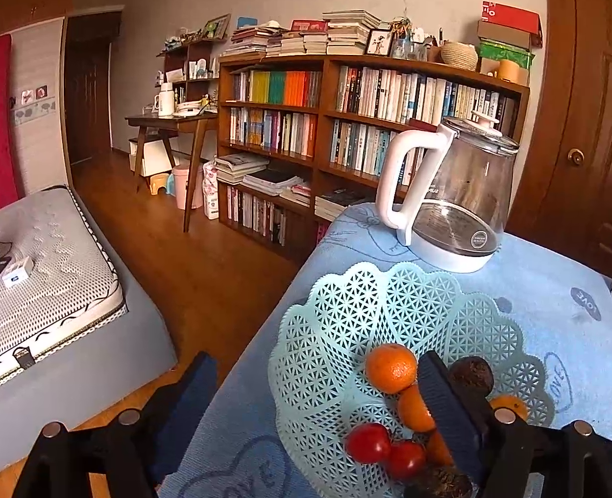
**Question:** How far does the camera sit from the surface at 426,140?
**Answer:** about 315 mm

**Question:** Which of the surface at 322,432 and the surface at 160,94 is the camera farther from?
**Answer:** the surface at 160,94

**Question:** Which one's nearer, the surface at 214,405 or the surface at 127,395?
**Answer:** the surface at 214,405

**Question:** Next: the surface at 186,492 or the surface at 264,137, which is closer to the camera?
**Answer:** the surface at 186,492

